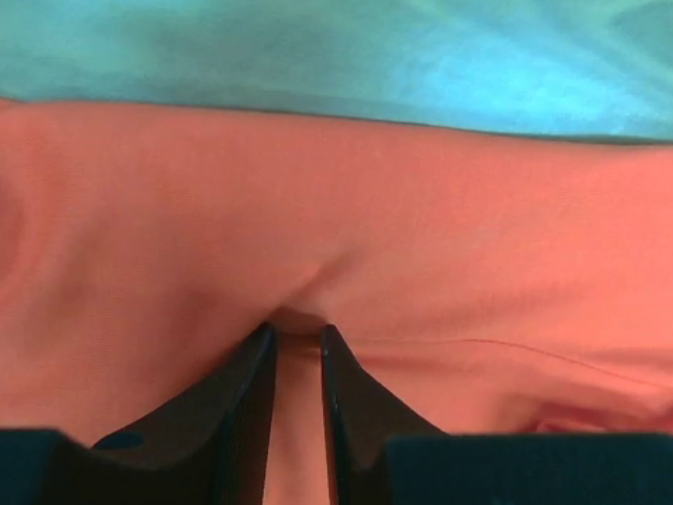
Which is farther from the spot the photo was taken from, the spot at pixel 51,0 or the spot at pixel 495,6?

The spot at pixel 495,6.

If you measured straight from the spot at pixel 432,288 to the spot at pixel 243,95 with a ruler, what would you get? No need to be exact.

7 centimeters.

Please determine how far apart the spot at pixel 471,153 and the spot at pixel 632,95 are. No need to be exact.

5 centimeters.

